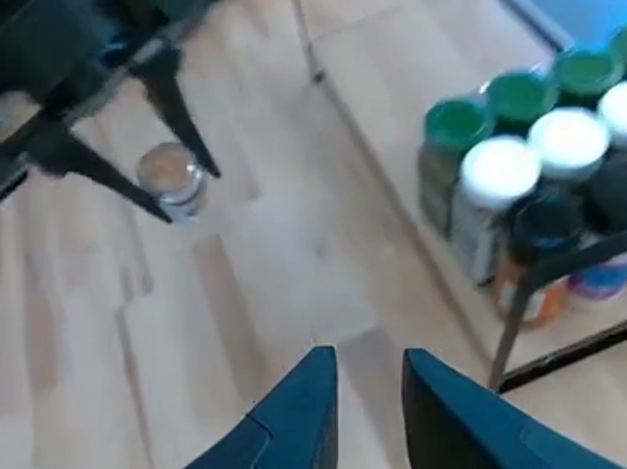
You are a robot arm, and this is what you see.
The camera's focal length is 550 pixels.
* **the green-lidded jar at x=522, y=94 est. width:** 4.1 cm.
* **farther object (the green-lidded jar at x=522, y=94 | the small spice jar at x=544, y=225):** The green-lidded jar.
